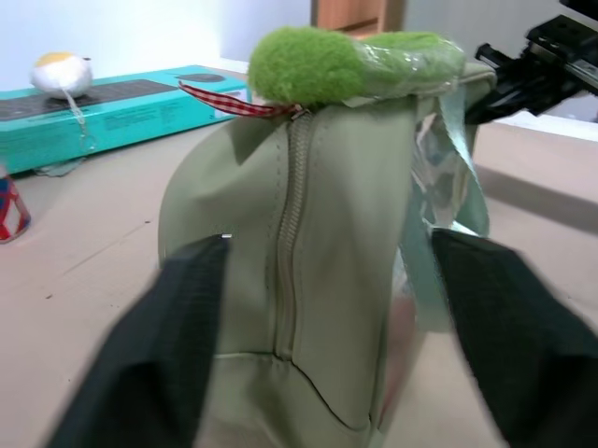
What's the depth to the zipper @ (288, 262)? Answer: 121 mm
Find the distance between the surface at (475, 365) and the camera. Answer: 80 mm
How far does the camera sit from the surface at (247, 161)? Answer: 118 mm
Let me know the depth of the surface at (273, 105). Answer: 121 mm
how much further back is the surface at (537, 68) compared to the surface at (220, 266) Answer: 168 mm
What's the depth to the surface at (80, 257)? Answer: 289 mm
